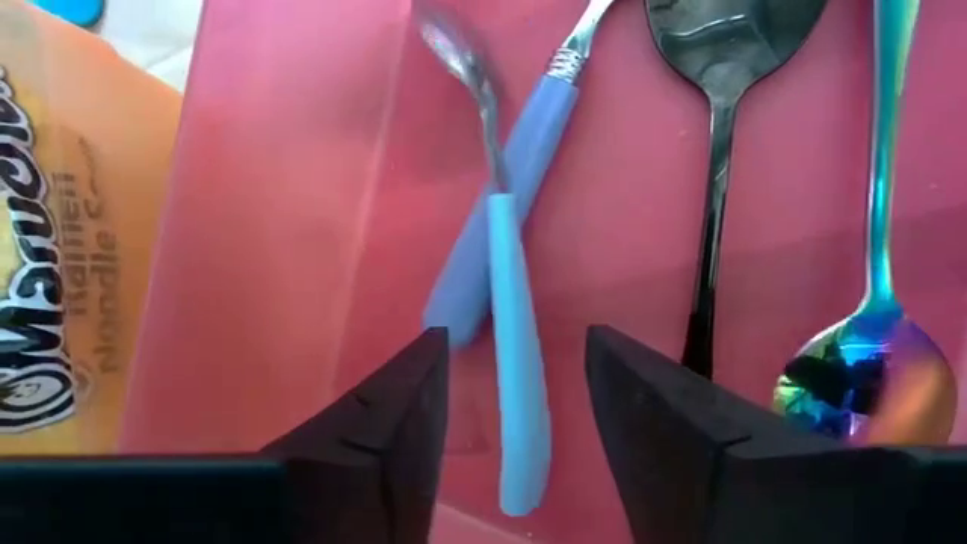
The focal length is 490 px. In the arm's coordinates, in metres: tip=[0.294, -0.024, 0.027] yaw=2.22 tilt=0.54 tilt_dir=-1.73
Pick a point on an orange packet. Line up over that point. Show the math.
Orange packet: pixel (61, 304)
Going straight down, the gripper lands at: (572, 335)
Offset right in the picture: about -0.106 m
Offset up in the picture: about 0.010 m
Picture right, in the arm's axes = (cos(yaw), sin(yaw)) = (cos(2.22), sin(2.22)) = (-0.605, 0.797)
Picture up, in the arm's axes = (-sin(yaw), cos(yaw)) = (-0.797, -0.605)
Move = offset right * picture right + offset up * picture up = -0.106 * (-0.605, 0.797) + 0.010 * (-0.797, -0.605) = (0.056, -0.091) m
Target = tip + move = (0.294, -0.024) + (0.056, -0.091) = (0.350, -0.115) m
Distance to move = sqrt(0.056^2 + (-0.091)^2) = 0.107 m
Already lined up (within 0.02 m)? 0.107 >= 0.02, so no
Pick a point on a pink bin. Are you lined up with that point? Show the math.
Pink bin: pixel (304, 198)
Going straight down, the gripper lands at: (572, 335)
Offset right in the picture: about -0.101 m
Offset up in the picture: about 0.048 m
Picture right, in the arm's axes = (cos(yaw), sin(yaw)) = (cos(2.22), sin(2.22)) = (-0.605, 0.797)
Picture up, in the arm's axes = (-sin(yaw), cos(yaw)) = (-0.797, -0.605)
Move = offset right * picture right + offset up * picture up = -0.101 * (-0.605, 0.797) + 0.048 * (-0.797, -0.605) = (0.023, -0.110) m
Target = tip + move = (0.294, -0.024) + (0.023, -0.110) = (0.317, -0.134) m
Distance to move = sqrt(0.023^2 + (-0.110)^2) = 0.112 m
Lined up (within 0.02 m)? 0.112 >= 0.02, so no
